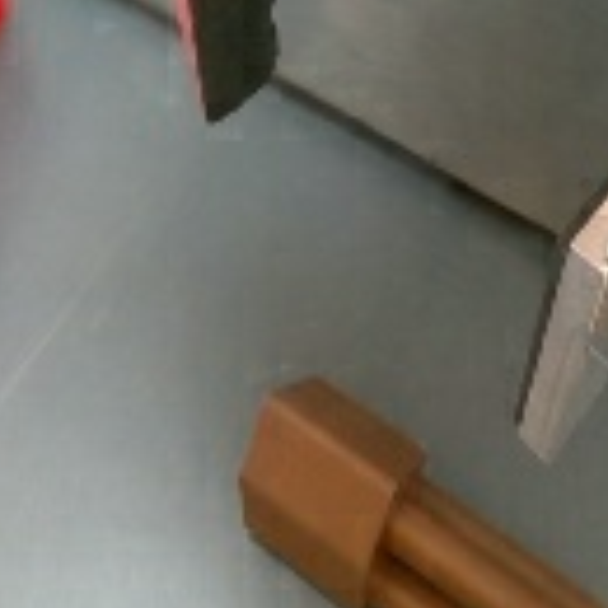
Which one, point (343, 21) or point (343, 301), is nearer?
point (343, 301)

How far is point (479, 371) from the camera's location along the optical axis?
25.1 cm

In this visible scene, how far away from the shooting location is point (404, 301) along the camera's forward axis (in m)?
0.266

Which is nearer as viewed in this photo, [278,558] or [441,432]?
[278,558]

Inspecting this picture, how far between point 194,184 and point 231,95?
0.137 metres

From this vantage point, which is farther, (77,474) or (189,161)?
(189,161)

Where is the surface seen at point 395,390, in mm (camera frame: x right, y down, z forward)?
(31, 22, 248)

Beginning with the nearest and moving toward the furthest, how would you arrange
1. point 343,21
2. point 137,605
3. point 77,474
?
point 137,605 < point 77,474 < point 343,21

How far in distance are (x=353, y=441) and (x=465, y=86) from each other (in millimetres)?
134

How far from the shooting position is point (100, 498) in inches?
9.00

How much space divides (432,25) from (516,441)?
12.5 centimetres

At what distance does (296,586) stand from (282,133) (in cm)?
14.9

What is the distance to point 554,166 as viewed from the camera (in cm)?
27.0

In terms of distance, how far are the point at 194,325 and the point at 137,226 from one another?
43mm

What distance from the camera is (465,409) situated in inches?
9.61

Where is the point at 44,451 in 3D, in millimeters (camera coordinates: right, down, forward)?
(-83, 36, 236)

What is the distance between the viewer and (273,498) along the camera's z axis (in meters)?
0.197

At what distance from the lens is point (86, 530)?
0.733ft

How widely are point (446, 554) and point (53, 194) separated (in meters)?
0.188

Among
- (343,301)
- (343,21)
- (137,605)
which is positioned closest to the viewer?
(137,605)

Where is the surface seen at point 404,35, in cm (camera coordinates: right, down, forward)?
(4.0, -7.9, 28.9)

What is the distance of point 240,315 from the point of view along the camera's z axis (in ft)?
0.861

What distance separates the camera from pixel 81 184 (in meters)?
0.292
